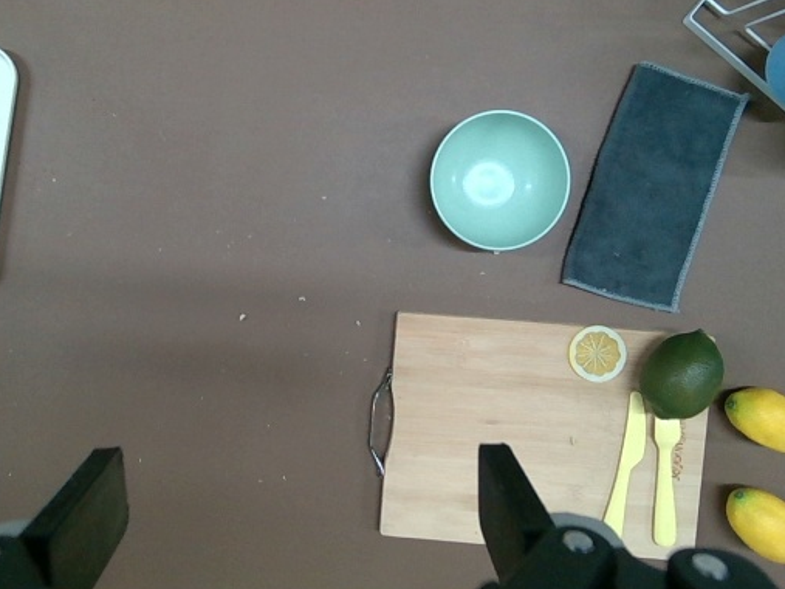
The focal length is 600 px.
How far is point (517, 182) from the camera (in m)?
0.603
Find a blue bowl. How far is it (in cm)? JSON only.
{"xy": [499, 180], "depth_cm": 60.5}
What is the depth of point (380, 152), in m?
0.621
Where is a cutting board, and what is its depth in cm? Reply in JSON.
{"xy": [474, 382], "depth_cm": 61.5}
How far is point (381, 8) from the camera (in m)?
0.615
